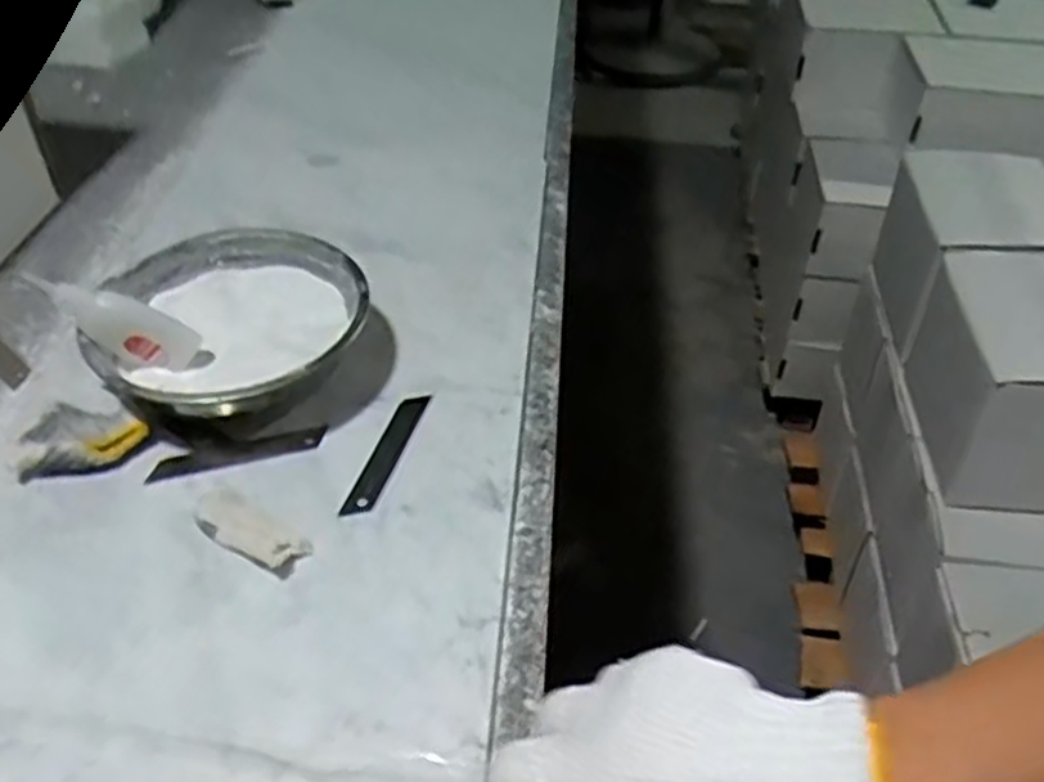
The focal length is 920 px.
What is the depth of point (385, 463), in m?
0.536
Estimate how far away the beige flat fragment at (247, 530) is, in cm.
48.6
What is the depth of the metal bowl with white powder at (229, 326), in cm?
57.5
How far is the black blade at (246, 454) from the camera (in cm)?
53.9
